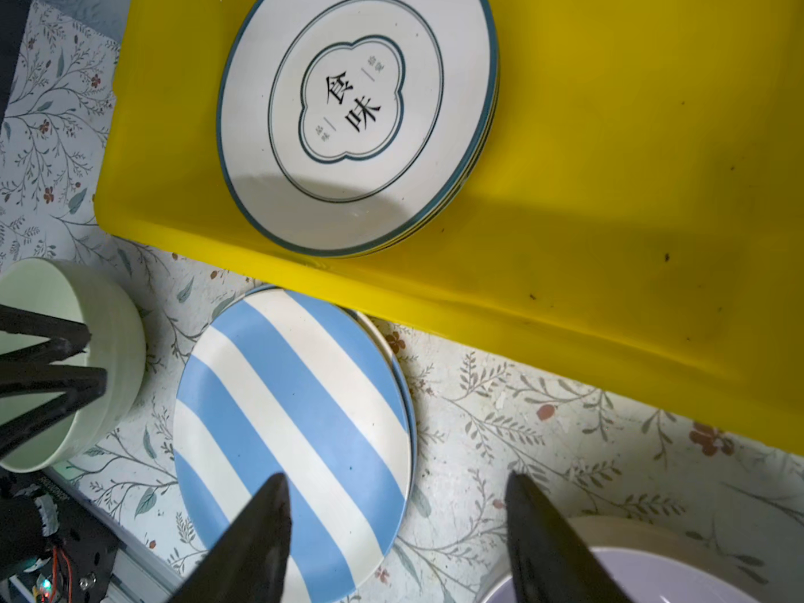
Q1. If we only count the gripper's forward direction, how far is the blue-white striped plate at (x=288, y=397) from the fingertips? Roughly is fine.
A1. That'd be 16 cm.

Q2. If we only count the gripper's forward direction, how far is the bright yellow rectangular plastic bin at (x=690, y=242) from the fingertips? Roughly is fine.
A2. That'd be 12 cm.

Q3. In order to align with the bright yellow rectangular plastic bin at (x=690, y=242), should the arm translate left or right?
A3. I'm going with right.

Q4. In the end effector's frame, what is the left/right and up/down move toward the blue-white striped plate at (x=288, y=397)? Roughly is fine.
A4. The gripper should go 8 cm left and 12 cm down.

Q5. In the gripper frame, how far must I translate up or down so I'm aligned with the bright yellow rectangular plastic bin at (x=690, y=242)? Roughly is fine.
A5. 1 cm up in the wrist view.

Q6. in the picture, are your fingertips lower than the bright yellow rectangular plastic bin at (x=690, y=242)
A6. Yes.

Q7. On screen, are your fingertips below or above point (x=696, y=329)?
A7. The fingertips appear below point (x=696, y=329) in the shot.

